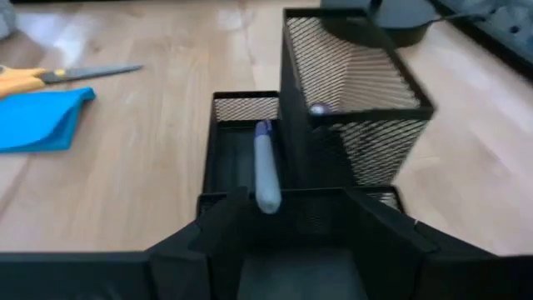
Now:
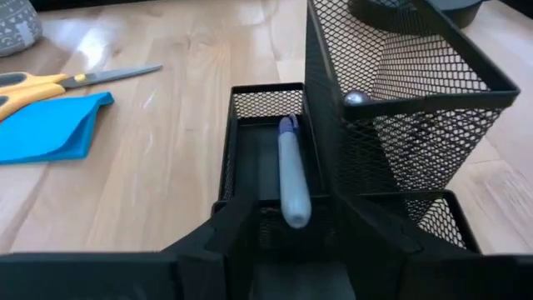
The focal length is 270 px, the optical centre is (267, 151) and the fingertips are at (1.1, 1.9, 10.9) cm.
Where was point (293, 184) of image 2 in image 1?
[267, 181]
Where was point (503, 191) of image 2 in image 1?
[436, 182]
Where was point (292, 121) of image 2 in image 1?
[267, 125]
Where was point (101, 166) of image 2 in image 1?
[84, 157]
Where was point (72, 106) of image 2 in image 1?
[53, 99]
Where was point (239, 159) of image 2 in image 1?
[219, 157]
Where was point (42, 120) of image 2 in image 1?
[24, 112]
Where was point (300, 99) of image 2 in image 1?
[274, 106]
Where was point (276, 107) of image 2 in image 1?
[253, 112]
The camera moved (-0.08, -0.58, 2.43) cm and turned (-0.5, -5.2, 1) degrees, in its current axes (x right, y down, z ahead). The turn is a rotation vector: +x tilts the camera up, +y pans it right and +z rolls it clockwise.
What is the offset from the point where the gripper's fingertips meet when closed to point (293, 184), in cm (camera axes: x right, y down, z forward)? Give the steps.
Match in image 1: (267, 181)
Lens distortion: small
Corrected for the turn = (267, 181) rotated by (0.5, 5.2, -1) degrees = (292, 179)
Disparity in y = 179 − 184 = -5 px, too small to triangulate
Estimated depth ≈ 12.1 cm
Right of the camera = (x − centre x) × depth / focal length = (293 − 267) × 12.1 / 270 = 1.2 cm
Down from the camera = (y − centre y) × depth / focal length = (184 − 151) × 12.1 / 270 = 1.5 cm
Offset = (right, down, depth) − fingertips = (1.2, 1.5, 12.1) − (1.1, 1.9, 10.9) = (0.1, -0.4, 1.2) cm
If I closed now, would that point be between the fingertips? maybe
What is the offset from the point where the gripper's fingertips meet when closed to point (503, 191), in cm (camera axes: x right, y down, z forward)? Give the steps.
Match in image 1: (436, 182)
Lens distortion: small
Corrected for the turn = (436, 182) rotated by (0.5, 5.2, -1) degrees = (473, 178)
Disparity in x = 473 − 503 = -30 px
Pixels from centre = 473 − 267 = 206 px
Depth = (focal length × move right − pixels from centre × move ahead) / disparity = (270 × (-0.08) − 206 × 2.43) / (-30) = (-21.6 − 500.58) / (-30) = -522.18 / (-30) = 17.4 cm
Right of the camera ≈ 15.4 cm
Down from the camera ≈ 2.6 cm
Offset = (right, down, depth) − fingertips = (15.4, 2.6, 17.4) − (1.1, 1.9, 10.9) = (14.3, 0.7, 6.5) cm
If I closed now, would that point be between the fingertips? no
